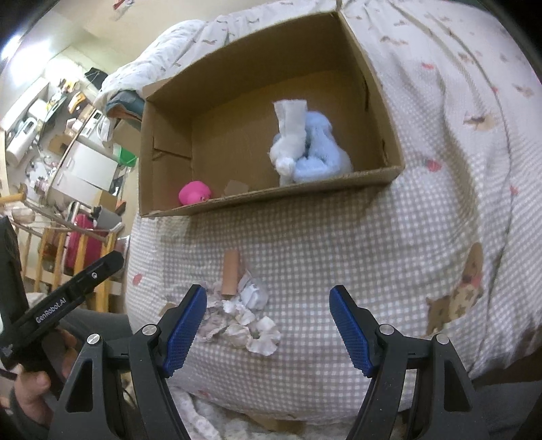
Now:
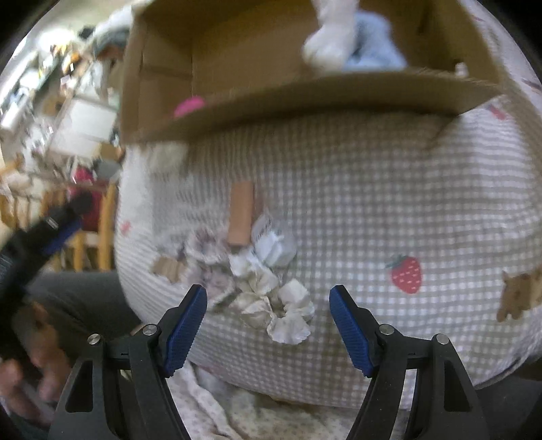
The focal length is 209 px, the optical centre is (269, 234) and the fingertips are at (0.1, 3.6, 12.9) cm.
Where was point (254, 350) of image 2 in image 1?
[241, 369]
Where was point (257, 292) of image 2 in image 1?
[241, 324]
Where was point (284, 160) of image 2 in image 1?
[259, 235]
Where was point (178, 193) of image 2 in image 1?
[183, 255]
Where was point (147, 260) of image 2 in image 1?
[157, 305]
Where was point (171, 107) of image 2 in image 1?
[176, 186]
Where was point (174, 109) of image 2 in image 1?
[179, 190]
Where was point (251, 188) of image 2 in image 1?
[237, 255]
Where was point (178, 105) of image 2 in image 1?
[182, 187]
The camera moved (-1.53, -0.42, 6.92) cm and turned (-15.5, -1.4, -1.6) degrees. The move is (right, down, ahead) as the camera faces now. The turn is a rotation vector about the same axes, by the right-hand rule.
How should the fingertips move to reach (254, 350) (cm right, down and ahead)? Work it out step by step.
Same point in image 1: (241, 369)
Lens distortion: too large to triangulate
Estimated depth ≈ 14.2 cm
Right of the camera ≈ -1.1 cm
Down from the camera ≈ 8.9 cm
From the fingertips = (right, down, depth) - fingertips = (-1.1, 8.9, 14.2) - (0.1, 3.6, 12.9) = (-1.2, 5.3, 1.3) cm
Would the fingertips close on that exact spot? no
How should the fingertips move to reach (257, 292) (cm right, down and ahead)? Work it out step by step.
Same point in image 1: (241, 324)
Lens distortion: too large to triangulate
Estimated depth ≈ 12.0 cm
Right of the camera = (x - centre x) · depth / focal length = (257 - 269) · 12.0 / 209 = -0.7 cm
Down from the camera = (y - centre y) · depth / focal length = (292 - 234) · 12.0 / 209 = 3.3 cm
From the fingertips = (right, down, depth) - fingertips = (-0.7, 3.3, 12.0) - (0.1, 3.6, 12.9) = (-0.8, -0.3, -0.9) cm
Would the fingertips close on that exact spot? yes
